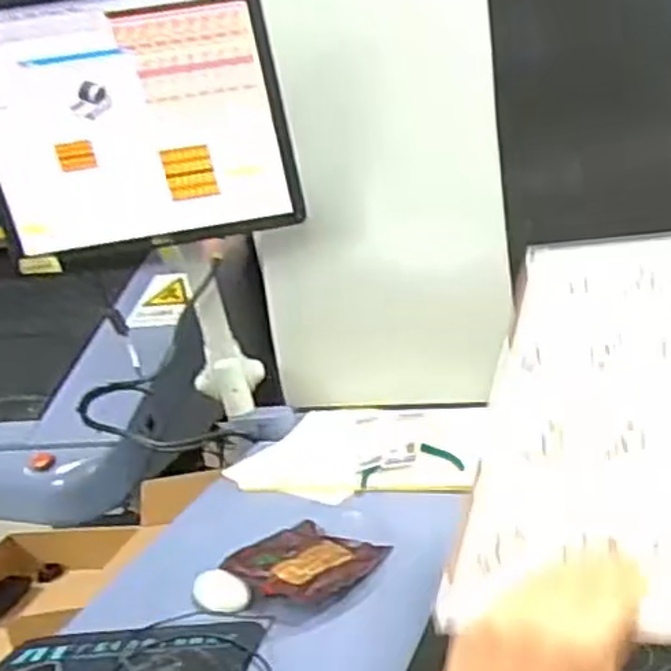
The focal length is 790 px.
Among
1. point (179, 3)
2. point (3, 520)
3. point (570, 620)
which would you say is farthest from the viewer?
point (3, 520)

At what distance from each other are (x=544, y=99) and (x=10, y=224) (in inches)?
28.28

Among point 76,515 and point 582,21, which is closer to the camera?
point 582,21

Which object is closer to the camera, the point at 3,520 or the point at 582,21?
the point at 582,21

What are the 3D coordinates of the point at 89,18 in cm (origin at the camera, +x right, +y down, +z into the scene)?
(-28.4, -37.4, 107.1)

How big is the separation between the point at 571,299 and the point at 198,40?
65.0 centimetres

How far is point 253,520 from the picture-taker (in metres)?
0.949

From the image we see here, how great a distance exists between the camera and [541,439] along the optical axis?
0.502 meters

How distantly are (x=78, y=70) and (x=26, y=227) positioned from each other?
0.669 ft

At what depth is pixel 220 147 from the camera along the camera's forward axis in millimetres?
1101

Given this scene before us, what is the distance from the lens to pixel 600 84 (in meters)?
1.088

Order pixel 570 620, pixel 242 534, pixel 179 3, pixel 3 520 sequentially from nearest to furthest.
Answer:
1. pixel 570 620
2. pixel 242 534
3. pixel 179 3
4. pixel 3 520

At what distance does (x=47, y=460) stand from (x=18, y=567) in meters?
0.344

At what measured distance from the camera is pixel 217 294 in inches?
47.56

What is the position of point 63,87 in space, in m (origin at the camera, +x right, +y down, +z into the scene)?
(-0.324, -0.298, 1.093)

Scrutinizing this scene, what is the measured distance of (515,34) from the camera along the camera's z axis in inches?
43.45

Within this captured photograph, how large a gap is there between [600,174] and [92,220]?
2.244 feet

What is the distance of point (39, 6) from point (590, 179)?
72.2 centimetres

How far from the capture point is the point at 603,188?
1100 millimetres

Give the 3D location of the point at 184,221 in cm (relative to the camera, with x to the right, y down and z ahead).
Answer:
(-19.1, -14.5, 112.0)

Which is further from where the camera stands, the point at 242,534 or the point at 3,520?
the point at 3,520

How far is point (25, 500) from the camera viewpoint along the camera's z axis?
176.1cm

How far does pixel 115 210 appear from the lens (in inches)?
43.80
